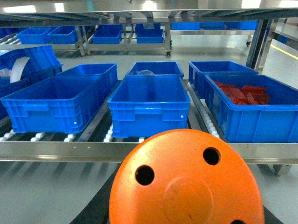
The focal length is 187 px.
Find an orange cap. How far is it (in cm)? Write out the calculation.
Position in the image: (186, 182)
Opposite edges: (115, 176), (253, 176)
Span in pixels = 253 - 115 = 138 px
Real span ≈ 5.7 cm
Distance = focal length × real span / span in pixels = 187 × 5.7 / 138 = 7.7 cm
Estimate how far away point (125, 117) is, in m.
0.733
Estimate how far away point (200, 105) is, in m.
1.119
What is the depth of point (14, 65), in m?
1.096
